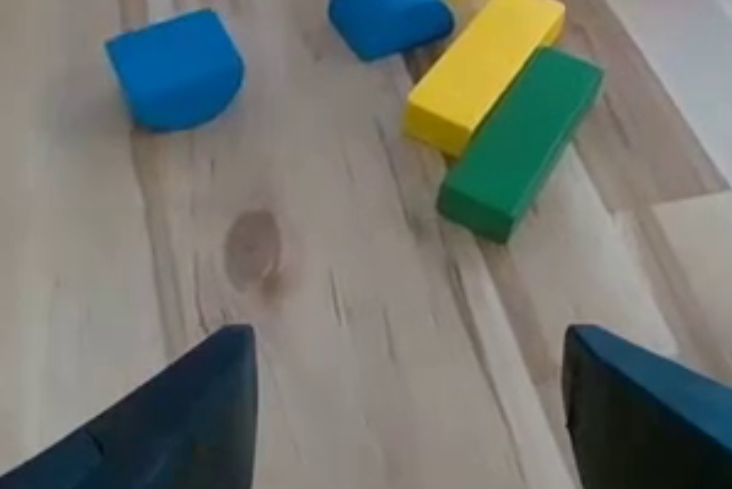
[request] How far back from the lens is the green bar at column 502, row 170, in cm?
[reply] Roughly 24.0 cm
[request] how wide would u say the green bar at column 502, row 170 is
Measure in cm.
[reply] Roughly 2.5 cm
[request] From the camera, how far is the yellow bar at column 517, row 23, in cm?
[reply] Roughly 28.0 cm
